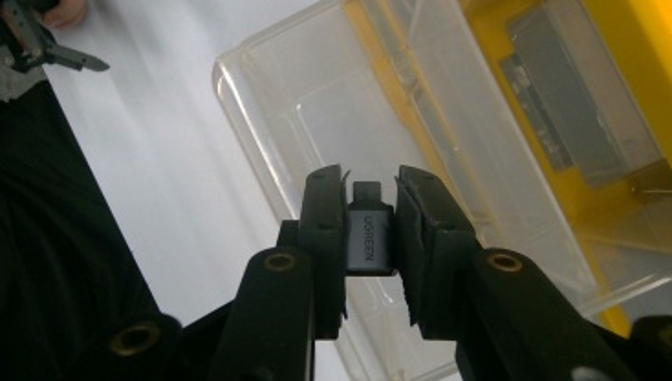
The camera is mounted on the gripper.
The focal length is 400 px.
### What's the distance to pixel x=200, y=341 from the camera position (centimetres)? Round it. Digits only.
6

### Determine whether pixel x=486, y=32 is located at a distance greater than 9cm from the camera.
yes

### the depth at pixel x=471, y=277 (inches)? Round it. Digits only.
3

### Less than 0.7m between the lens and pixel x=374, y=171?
yes

